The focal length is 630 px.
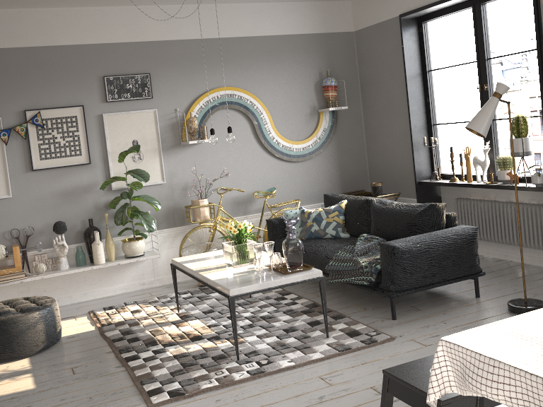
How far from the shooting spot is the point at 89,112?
636 cm

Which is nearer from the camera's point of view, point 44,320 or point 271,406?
point 271,406

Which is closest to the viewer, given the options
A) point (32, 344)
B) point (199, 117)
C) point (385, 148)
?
point (32, 344)

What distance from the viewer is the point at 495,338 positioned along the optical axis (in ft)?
6.91

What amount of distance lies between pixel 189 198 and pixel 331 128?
1943 millimetres

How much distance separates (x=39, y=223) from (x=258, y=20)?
10.8ft

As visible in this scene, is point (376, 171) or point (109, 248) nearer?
point (109, 248)

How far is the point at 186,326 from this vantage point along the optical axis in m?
5.17

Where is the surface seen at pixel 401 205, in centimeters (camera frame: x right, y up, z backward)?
(115, -1, -560)

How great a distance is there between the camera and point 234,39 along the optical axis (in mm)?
6969

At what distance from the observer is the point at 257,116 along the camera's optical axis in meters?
7.10

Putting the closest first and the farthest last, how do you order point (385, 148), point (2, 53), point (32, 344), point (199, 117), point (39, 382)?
point (39, 382)
point (32, 344)
point (2, 53)
point (199, 117)
point (385, 148)

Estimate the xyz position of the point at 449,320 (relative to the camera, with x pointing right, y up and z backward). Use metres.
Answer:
(1.31, -0.86, -4.71)

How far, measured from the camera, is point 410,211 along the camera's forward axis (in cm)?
538

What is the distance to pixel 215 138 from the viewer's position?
4907 millimetres

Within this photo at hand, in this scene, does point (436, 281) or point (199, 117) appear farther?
point (199, 117)

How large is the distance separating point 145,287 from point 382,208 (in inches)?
106

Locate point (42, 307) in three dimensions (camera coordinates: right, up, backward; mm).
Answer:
(-1816, -824, -4949)

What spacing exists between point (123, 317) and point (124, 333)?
0.49 meters

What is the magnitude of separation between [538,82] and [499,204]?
135ft

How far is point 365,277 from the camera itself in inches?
194

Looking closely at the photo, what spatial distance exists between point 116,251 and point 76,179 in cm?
87

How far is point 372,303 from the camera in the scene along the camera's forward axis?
210 inches
